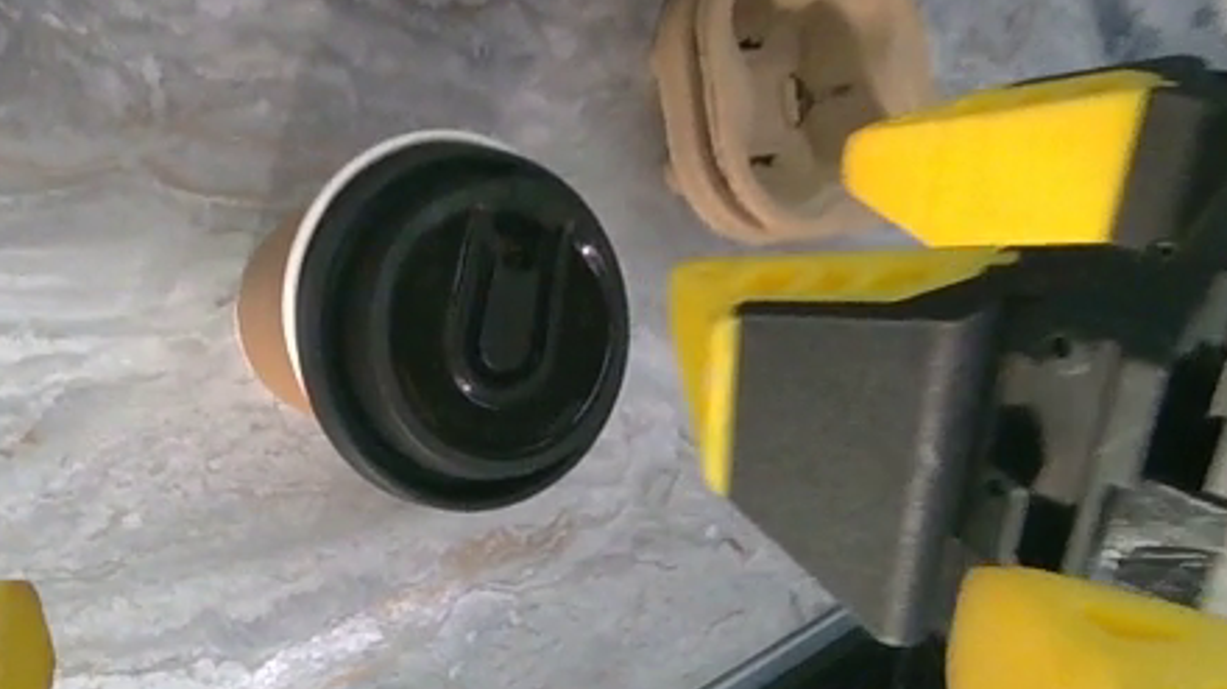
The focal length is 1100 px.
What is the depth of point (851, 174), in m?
0.25
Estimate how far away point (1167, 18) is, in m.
0.62
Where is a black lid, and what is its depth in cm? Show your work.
Position in the image: (461, 299)
Opposite edges: (461, 143), (461, 509)
Apparent size = 509 - 143 = 366 px
True size ≈ 8.9 cm
Distance from the camera = focal length × true size / apparent size = 1100 × 8.9 / 366 = 26.7 cm
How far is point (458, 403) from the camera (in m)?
0.25
